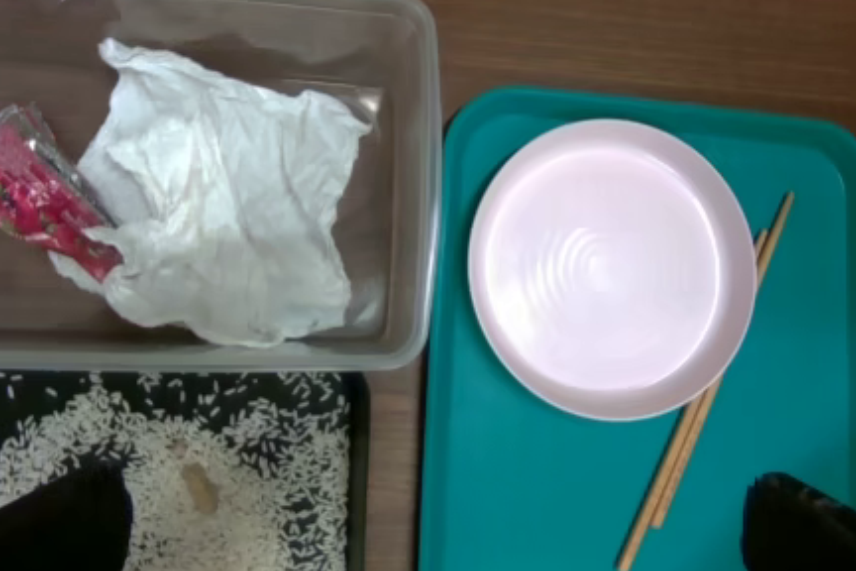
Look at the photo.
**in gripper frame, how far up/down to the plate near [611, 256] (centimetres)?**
10.4 cm down

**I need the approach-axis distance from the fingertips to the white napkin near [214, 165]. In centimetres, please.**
29.1 cm

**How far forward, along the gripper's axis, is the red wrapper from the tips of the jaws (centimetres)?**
26.0 cm

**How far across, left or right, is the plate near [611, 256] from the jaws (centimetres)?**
11.0 cm right

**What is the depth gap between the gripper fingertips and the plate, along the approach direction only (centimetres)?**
30.9 cm

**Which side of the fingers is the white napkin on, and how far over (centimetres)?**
13.2 cm left

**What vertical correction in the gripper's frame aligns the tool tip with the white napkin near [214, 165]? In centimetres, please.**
3.8 cm down

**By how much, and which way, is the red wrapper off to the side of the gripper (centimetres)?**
23.3 cm left

